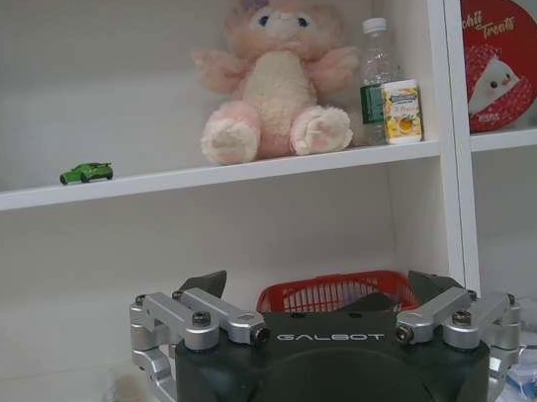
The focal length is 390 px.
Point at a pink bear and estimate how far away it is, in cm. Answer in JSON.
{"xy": [291, 57], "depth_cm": 56.3}
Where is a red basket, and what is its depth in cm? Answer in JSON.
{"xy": [330, 292], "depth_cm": 70.9}
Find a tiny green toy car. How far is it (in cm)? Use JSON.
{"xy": [91, 171], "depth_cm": 49.6}
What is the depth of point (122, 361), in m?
0.712
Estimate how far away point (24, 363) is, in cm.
70.9
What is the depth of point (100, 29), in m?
0.652
